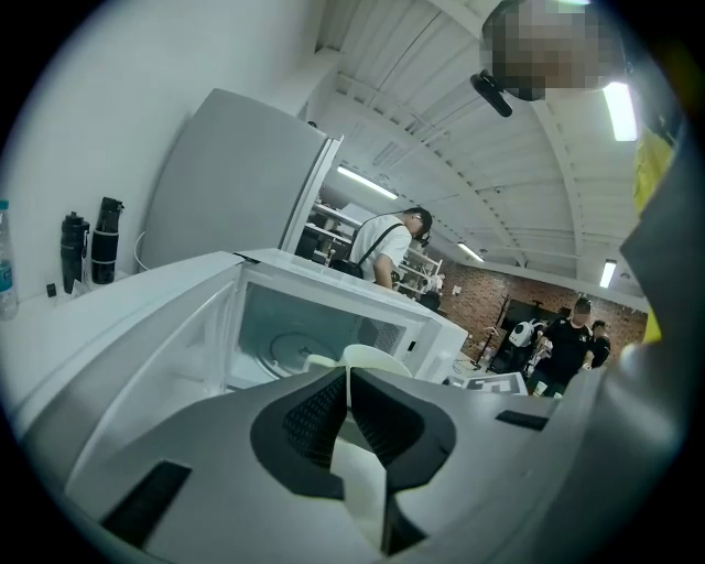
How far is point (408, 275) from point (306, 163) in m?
4.41

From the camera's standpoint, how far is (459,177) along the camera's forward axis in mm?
2109

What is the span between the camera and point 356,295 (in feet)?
0.83

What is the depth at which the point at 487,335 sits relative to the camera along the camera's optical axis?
3.84 metres

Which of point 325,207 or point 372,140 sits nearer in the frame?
point 372,140

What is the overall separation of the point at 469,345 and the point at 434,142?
485.0cm

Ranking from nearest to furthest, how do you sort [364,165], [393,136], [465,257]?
[393,136] < [364,165] < [465,257]

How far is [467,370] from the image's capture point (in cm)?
280.3

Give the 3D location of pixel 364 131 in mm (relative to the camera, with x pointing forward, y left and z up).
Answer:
(1991, -175, 2266)

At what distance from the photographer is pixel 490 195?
208.8cm

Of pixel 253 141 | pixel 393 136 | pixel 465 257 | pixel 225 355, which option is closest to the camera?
pixel 225 355

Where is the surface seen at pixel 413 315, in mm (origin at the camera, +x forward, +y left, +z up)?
(295, -114, -62)

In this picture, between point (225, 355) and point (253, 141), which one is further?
point (253, 141)

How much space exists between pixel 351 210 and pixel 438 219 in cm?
230.4

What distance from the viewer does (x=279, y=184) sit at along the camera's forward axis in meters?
0.50

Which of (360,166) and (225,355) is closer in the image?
(225,355)

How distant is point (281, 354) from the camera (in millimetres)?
356

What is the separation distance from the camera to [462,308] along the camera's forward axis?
4.71 meters

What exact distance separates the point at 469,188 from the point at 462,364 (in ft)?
11.44

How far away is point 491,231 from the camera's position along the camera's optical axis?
3067 mm

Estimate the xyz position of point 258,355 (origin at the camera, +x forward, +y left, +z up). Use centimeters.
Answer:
(31.7, 20.4, -15.9)

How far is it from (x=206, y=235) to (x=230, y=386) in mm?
484

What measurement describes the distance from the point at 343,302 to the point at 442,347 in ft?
0.71
